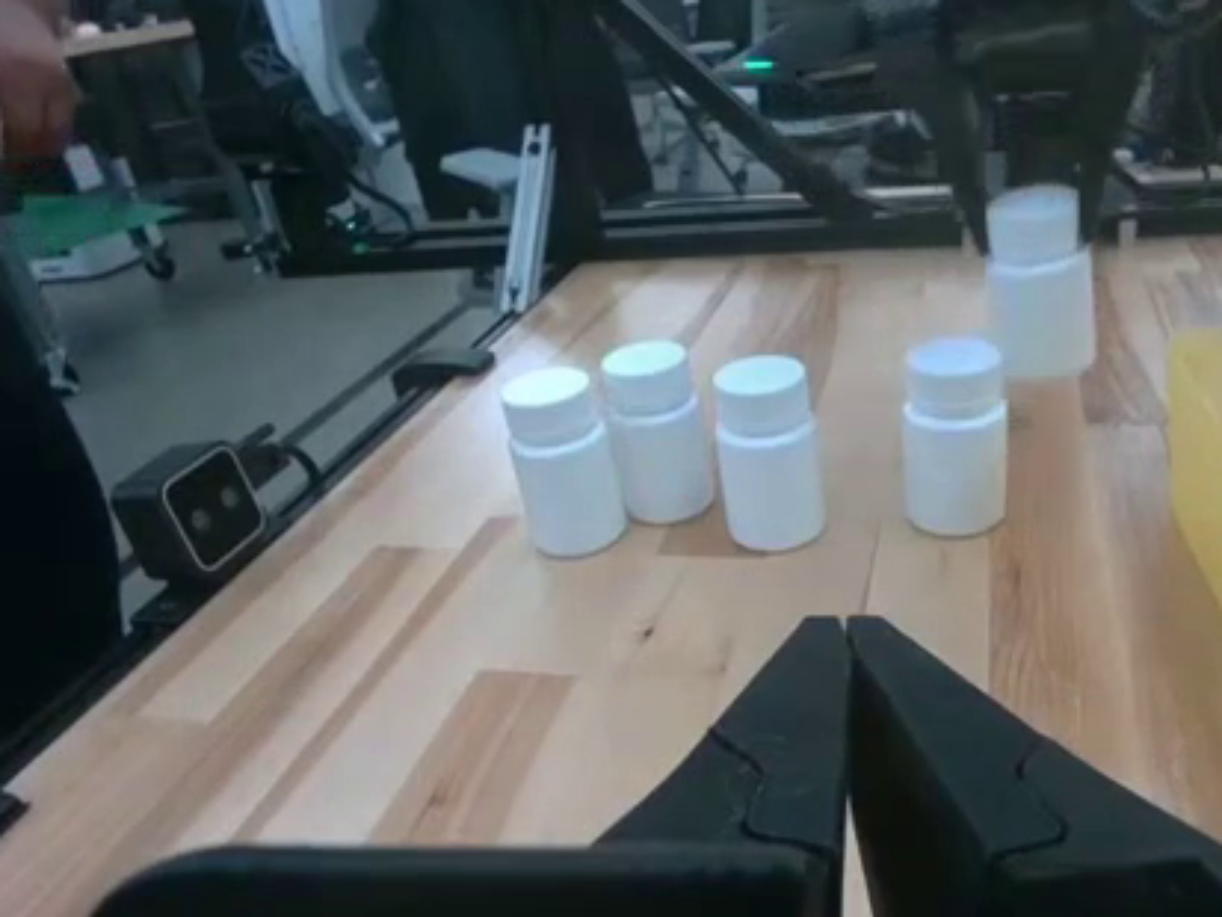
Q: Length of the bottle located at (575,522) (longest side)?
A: 7.6 centimeters
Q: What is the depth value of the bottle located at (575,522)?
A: 39.2 centimeters
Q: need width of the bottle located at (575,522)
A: 3.8 centimeters
